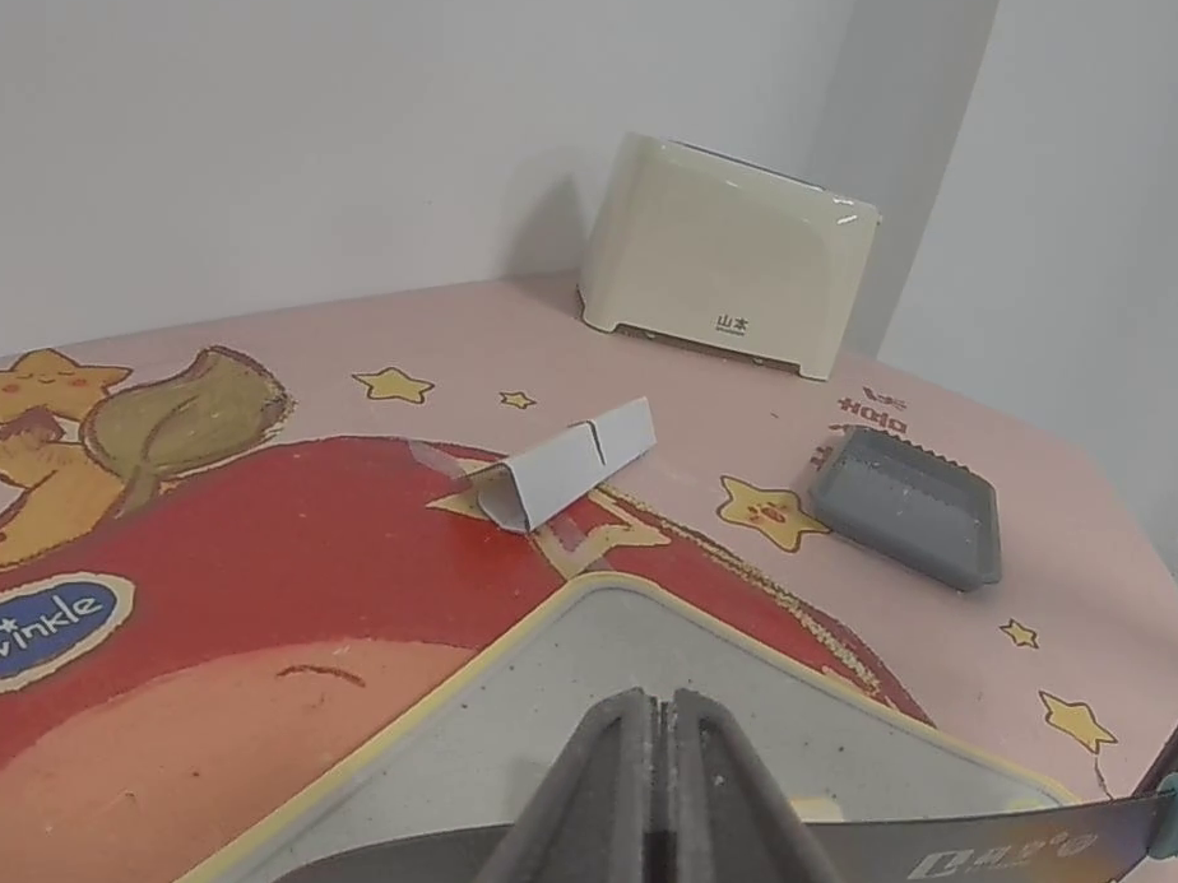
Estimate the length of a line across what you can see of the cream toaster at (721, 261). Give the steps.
True size ≈ 22.9 cm
Edges: (596, 223), (854, 303)
Apparent size = √((854 - 596)² + (303 - 223)²) = 270 px
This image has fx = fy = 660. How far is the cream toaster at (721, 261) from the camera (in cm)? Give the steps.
Depth = focal length · true size / apparent size = 660 · 22.9 / 270 = 56.0 cm
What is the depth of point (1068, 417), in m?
1.262
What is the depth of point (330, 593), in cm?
18.9
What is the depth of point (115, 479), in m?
0.197
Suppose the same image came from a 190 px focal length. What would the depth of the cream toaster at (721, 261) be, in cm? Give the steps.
Depth = focal length · true size / apparent size = 190 · 22.9 / 270 = 16.1 cm
